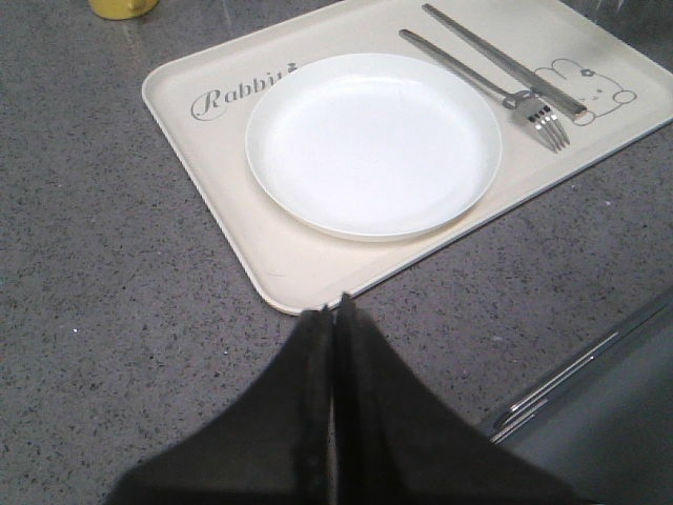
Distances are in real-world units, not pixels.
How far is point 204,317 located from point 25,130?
23.0cm

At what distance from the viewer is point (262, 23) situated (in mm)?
489

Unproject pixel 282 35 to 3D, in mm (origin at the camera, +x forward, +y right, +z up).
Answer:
(468, -50, 175)

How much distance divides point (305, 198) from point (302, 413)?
0.939 ft

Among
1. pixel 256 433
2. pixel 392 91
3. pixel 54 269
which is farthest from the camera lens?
pixel 392 91

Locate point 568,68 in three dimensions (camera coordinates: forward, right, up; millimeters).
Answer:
(441, 196, 136)

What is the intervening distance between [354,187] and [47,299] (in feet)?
0.685

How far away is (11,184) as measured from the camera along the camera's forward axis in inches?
14.79

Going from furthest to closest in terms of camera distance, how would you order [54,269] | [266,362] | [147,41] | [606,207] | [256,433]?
[147,41] > [606,207] > [54,269] > [266,362] > [256,433]

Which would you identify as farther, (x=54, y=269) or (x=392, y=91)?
(x=392, y=91)

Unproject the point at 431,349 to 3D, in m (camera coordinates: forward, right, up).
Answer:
(0.299, 0.055, -0.070)

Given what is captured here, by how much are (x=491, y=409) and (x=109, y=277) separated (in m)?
0.242

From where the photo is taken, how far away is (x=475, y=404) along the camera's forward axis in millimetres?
280

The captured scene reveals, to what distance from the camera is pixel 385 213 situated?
1.150 ft

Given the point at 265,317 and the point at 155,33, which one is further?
the point at 155,33

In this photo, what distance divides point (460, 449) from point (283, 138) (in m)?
0.344

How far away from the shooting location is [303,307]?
311mm

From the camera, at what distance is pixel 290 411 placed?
0.076 metres

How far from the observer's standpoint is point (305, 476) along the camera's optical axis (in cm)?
6.3

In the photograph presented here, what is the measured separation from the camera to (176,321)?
0.311 meters

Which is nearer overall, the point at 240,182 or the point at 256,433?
the point at 256,433

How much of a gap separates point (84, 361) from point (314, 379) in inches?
10.19

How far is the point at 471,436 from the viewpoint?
0.234ft
